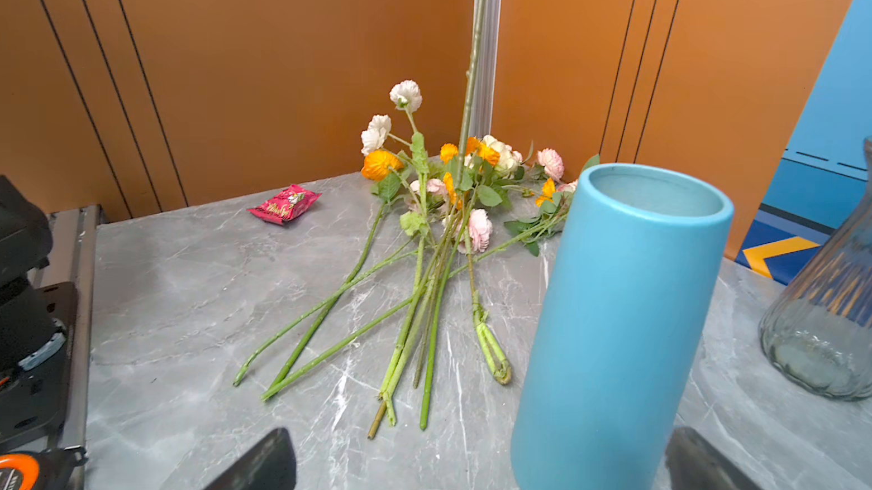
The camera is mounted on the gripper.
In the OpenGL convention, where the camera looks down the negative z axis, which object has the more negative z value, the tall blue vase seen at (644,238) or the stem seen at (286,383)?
the stem
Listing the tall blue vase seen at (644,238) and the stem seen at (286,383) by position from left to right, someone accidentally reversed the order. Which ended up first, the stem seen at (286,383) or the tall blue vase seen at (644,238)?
the tall blue vase
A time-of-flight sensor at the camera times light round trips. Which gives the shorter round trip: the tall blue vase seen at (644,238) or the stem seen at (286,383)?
the tall blue vase
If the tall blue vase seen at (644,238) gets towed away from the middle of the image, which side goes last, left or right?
left
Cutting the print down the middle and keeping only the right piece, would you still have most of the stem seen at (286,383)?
no
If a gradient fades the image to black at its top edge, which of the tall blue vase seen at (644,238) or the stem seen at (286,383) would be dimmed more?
the tall blue vase
